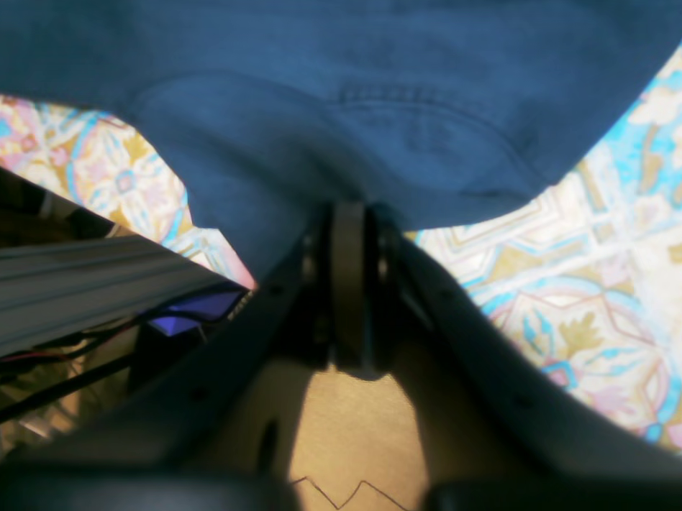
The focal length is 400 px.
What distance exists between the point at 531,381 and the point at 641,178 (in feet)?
0.443

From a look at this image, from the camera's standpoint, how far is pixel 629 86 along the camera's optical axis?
137 millimetres

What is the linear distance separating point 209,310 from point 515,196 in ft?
1.428

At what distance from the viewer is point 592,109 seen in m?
0.139

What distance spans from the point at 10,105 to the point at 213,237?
17.2cm

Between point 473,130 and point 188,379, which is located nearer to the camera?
point 188,379

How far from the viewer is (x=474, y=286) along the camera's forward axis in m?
0.175

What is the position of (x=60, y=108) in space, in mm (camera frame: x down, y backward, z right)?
(-88, -242, -168)

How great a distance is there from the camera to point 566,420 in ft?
0.172

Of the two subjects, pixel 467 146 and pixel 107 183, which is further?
pixel 107 183

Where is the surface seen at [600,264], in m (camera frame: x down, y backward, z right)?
(0.004, -0.158, 0.107)

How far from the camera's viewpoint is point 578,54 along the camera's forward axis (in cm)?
13.3

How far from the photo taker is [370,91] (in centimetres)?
15.7

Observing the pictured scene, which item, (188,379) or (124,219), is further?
(124,219)

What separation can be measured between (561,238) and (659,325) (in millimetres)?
52

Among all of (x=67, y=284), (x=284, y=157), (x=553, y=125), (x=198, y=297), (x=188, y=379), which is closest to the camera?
(x=188, y=379)

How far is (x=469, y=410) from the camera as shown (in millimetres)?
62

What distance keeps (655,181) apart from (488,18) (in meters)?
0.090

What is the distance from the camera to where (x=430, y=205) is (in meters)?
0.158

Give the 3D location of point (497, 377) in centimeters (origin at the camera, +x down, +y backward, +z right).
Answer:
(1.9, -6.0, 2.4)

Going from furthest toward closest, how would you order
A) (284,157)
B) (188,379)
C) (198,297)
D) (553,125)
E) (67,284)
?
(198,297)
(67,284)
(284,157)
(553,125)
(188,379)

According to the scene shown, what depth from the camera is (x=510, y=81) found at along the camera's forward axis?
0.140m

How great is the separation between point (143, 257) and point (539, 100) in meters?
0.395
